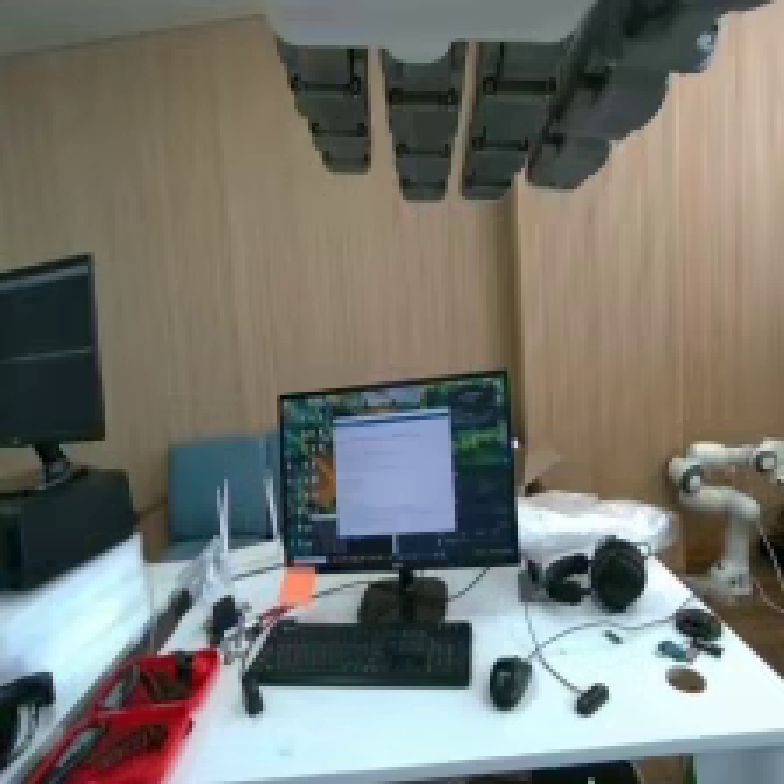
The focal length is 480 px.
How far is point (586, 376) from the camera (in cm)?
256.4
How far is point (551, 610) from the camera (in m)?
1.034
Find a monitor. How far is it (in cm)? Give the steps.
Position in the image: (407, 477)
Opposite edges: (286, 504), (513, 491)
Size in the image = √((513 − 286)² + (504 − 491)²) = 227 px
Real size ≈ 52.5 cm
Depth = focal length × real size ÷ size in the image = 480 × 52.5 ÷ 227 = 111.0 cm
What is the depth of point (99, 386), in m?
1.125
